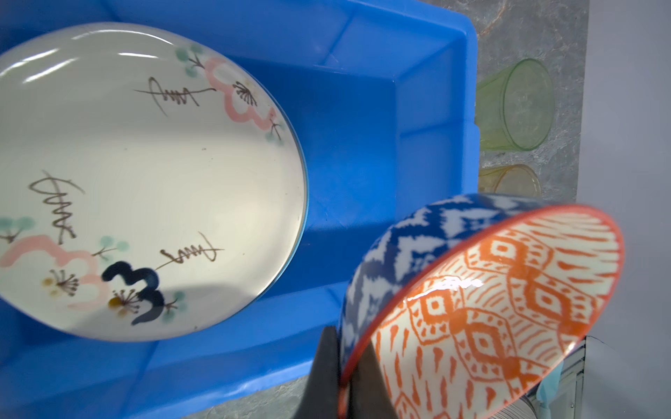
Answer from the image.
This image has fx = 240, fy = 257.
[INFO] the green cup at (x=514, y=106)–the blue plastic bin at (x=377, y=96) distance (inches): 5.3
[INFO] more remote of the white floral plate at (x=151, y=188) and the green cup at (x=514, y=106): green cup
